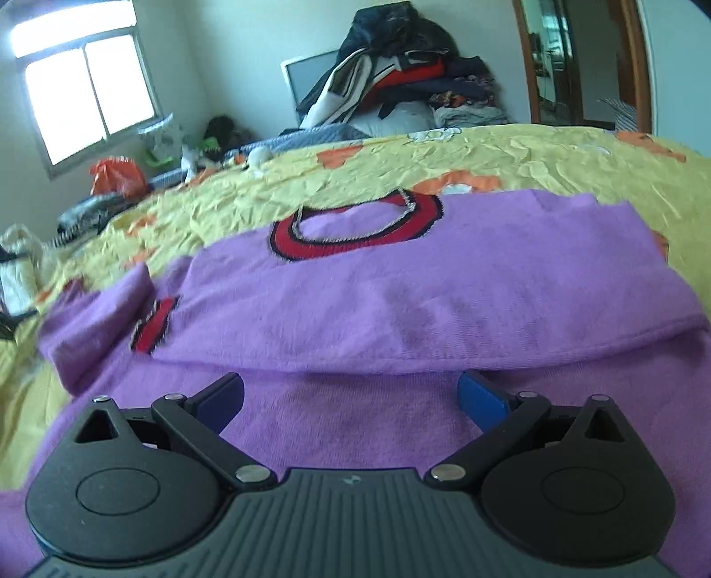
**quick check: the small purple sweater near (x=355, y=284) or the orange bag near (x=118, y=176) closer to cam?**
the small purple sweater

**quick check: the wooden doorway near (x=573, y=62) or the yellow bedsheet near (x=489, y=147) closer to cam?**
the yellow bedsheet

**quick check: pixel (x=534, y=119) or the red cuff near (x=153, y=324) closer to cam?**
the red cuff near (x=153, y=324)

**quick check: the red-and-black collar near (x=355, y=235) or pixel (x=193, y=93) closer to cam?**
the red-and-black collar near (x=355, y=235)

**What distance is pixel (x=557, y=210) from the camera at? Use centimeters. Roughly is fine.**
24 cm

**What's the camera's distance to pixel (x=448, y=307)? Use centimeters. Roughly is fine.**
19 cm

